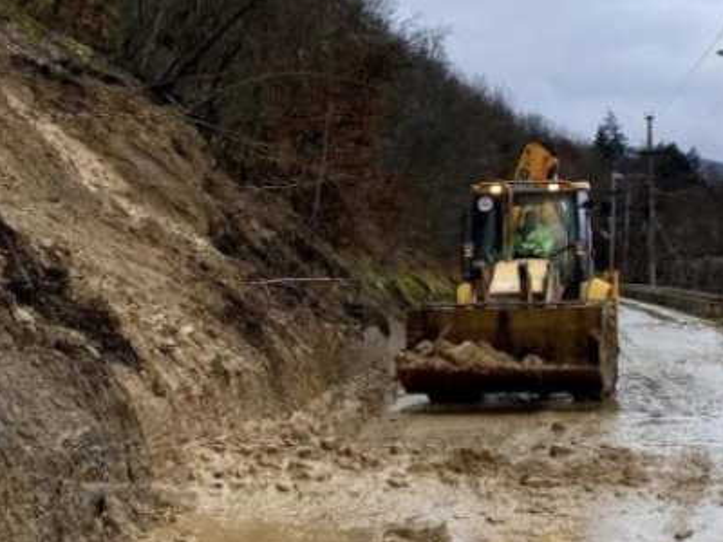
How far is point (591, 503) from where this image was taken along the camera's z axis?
903cm

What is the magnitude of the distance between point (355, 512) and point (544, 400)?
671 centimetres

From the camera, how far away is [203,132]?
813 inches

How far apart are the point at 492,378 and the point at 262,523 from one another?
20.5 ft

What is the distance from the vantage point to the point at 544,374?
14.3 metres

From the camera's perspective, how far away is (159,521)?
819 cm

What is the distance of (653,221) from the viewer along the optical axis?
6430cm

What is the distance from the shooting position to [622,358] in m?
21.0

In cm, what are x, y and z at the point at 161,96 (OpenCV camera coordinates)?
(-299, -262, 1972)

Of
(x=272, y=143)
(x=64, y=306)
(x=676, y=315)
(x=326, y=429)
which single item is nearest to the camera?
(x=64, y=306)

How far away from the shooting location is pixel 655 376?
1791 cm

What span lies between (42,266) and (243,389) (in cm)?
273

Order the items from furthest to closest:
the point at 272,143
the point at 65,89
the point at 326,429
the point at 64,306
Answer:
the point at 272,143, the point at 65,89, the point at 326,429, the point at 64,306

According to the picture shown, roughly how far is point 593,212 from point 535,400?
13.7 feet

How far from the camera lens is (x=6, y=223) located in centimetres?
1050

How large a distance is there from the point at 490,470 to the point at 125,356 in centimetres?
303

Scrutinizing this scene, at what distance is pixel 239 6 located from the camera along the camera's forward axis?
22703 millimetres

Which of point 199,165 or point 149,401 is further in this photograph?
point 199,165

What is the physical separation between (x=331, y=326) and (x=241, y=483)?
8713 millimetres

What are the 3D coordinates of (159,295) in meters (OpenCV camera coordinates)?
(-1.95, 0.24, 12.64)

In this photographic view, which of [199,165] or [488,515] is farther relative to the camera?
[199,165]

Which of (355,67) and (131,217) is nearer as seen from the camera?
(131,217)

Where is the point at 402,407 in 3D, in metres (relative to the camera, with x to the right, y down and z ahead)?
(0.47, 1.58, 14.85)
